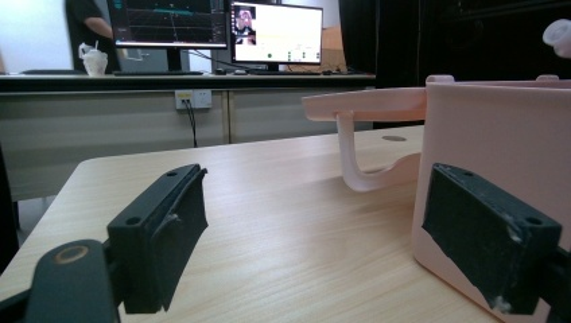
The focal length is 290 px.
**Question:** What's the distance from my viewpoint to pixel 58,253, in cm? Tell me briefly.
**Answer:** 6.1cm or so.

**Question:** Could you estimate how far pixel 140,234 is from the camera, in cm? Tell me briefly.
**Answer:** Maybe 6.3cm.

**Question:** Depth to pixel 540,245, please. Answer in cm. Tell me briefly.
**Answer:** Approximately 6.3cm.

